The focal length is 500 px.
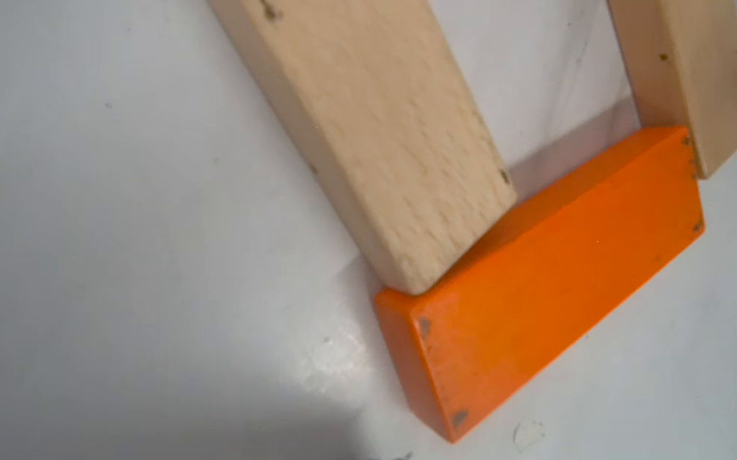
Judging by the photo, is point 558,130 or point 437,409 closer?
point 437,409

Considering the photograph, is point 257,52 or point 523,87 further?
point 523,87

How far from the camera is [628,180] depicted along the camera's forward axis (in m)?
0.110

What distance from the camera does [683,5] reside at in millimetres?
112

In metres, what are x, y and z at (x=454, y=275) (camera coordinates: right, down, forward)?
(0.016, 0.008, 0.092)

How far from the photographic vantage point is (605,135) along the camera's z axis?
0.125 metres

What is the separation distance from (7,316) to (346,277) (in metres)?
0.052

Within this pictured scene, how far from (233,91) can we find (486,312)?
0.059m

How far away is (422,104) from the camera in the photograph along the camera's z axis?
8.3 cm

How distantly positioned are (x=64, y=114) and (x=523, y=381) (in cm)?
9.2

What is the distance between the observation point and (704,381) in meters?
0.158

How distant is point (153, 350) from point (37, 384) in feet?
0.051

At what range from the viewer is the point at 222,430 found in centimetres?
8.9

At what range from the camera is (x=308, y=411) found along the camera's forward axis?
0.314ft

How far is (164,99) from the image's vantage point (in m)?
0.078

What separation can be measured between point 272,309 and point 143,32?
4.7cm

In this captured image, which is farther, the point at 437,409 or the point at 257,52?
the point at 437,409

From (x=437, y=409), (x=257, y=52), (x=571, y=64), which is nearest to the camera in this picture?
(x=257, y=52)

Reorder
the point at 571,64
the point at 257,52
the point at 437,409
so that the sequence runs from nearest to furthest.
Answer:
the point at 257,52, the point at 437,409, the point at 571,64

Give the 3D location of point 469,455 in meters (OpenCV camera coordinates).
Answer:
(0.023, 0.048, 0.115)

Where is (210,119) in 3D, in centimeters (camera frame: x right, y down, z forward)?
(-2.5, -1.7, 8.1)

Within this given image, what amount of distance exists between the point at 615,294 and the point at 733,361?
0.296 feet

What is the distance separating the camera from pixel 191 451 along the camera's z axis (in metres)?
0.087
